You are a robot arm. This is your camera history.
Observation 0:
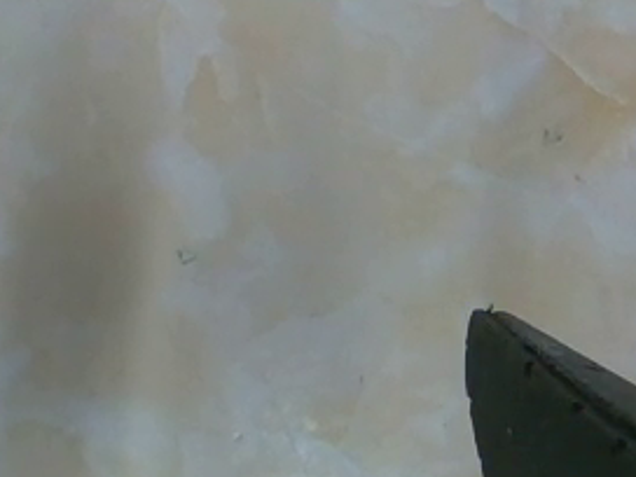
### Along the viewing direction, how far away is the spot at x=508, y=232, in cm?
roughly 26.0 cm

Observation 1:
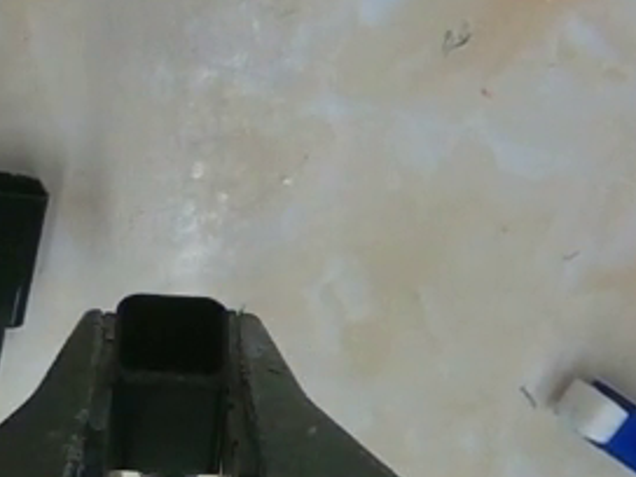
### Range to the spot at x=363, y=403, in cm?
roughly 21.0 cm

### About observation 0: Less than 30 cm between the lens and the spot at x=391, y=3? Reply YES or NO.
YES

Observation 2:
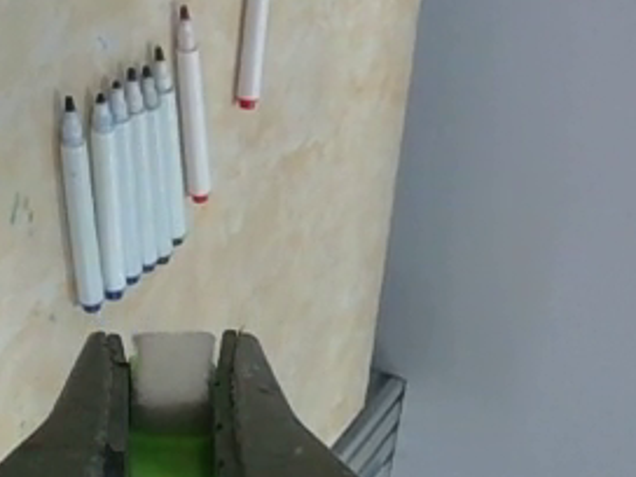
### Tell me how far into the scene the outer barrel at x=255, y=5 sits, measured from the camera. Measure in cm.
roughly 41.9 cm

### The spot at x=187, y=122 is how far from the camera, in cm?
roughly 39.9 cm

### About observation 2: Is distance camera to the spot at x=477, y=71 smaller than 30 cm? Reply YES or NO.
NO

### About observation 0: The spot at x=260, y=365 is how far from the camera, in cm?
roughly 23.3 cm

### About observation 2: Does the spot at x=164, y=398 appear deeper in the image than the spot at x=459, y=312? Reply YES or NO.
NO

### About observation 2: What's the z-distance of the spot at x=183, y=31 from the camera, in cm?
roughly 37.6 cm

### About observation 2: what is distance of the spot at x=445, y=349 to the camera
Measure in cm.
roughly 79.3 cm

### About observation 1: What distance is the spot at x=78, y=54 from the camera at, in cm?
roughly 16.1 cm

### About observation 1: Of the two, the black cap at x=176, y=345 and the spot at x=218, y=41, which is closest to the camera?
the black cap at x=176, y=345

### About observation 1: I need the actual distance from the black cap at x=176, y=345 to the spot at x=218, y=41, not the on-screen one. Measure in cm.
roughly 5.9 cm

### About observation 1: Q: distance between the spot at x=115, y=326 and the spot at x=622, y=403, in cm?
roughly 13.1 cm

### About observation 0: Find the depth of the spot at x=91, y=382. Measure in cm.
roughly 21.8 cm

